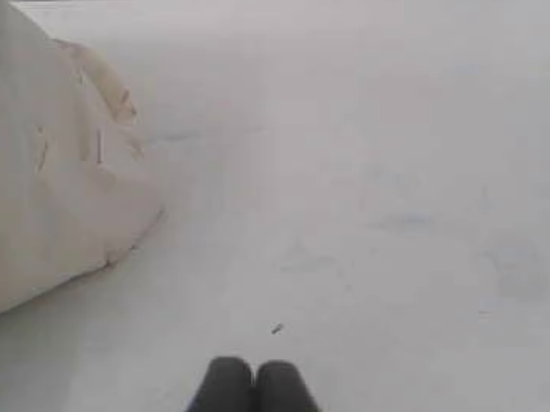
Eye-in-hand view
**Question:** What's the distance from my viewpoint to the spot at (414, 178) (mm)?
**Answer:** 458 millimeters

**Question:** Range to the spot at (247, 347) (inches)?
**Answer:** 13.7 inches

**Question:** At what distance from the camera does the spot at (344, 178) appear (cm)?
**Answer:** 46.0 centimeters

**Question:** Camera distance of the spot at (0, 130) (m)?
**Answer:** 0.297 meters

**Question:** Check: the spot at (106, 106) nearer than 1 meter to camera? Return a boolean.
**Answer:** True

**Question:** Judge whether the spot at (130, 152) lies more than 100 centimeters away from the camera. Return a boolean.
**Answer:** False

